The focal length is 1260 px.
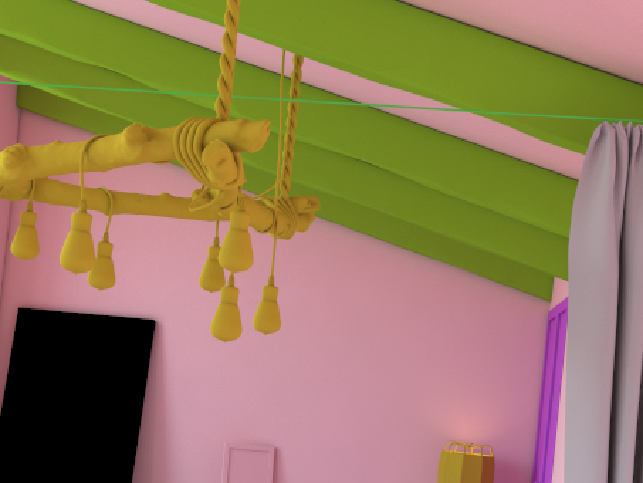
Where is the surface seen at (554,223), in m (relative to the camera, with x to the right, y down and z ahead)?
(1.18, -0.09, 6.41)

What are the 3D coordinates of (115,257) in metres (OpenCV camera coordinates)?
(-1.70, 0.14, 10.40)

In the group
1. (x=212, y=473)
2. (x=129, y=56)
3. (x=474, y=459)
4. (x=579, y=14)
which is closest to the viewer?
(x=579, y=14)

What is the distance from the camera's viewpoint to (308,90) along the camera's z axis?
260 inches

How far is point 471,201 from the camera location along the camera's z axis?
6.54 meters

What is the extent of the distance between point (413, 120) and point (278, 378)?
13.5 ft

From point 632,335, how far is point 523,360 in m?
5.97

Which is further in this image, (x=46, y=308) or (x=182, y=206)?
(x=46, y=308)

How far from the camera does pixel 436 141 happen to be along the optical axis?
652 cm

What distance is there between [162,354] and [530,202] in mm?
4639

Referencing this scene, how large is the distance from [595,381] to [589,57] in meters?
1.12

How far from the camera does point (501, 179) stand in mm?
6463

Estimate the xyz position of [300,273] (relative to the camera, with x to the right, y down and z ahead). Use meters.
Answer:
(-0.17, 0.26, 10.24)

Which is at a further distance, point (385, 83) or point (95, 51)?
point (95, 51)

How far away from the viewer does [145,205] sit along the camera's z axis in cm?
468

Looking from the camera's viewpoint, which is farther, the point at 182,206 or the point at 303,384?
the point at 303,384

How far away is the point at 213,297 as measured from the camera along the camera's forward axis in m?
10.3

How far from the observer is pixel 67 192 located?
462 centimetres

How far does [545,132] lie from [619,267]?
1.89 ft

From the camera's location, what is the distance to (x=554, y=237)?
821 cm

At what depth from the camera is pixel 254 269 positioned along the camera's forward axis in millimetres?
10280

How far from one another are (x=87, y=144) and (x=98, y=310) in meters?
6.88

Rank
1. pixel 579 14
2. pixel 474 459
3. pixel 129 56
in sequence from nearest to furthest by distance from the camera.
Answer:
pixel 579 14
pixel 129 56
pixel 474 459
